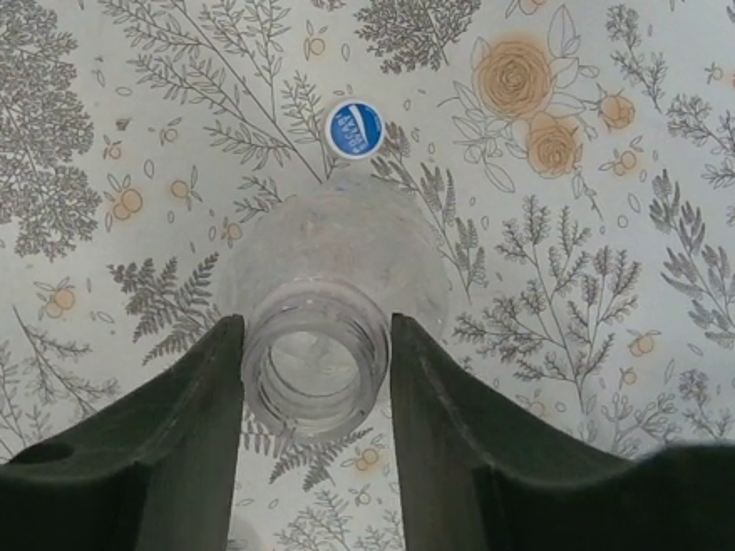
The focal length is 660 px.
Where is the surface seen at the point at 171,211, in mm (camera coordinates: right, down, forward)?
(-97, -31, 319)

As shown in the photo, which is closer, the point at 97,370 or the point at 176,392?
the point at 176,392

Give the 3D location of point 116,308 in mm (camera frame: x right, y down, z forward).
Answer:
(-126, 17, 323)

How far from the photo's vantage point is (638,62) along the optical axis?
1.118ft

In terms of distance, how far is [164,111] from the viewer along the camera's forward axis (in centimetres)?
31.0

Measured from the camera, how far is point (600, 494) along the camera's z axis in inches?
1.75

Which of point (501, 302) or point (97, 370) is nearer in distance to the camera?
point (97, 370)

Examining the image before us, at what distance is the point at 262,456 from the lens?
1.144 ft

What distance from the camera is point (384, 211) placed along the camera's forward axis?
1.086 feet

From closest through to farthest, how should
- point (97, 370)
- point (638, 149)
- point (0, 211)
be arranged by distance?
point (0, 211)
point (97, 370)
point (638, 149)

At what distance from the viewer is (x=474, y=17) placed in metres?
0.324

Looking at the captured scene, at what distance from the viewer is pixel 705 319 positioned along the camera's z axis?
372 mm

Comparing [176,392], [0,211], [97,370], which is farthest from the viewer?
[97,370]

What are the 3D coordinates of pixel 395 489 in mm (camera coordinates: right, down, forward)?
(15, 116, 363)

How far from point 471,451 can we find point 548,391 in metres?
0.304

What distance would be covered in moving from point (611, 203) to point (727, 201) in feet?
0.214

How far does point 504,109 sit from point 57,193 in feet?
0.742

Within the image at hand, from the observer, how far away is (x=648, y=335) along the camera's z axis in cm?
36.9

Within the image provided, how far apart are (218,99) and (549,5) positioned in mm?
172

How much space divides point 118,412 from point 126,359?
0.255 meters

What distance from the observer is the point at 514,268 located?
1.151 ft

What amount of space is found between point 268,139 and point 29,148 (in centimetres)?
11.5

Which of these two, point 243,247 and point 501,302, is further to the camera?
point 501,302
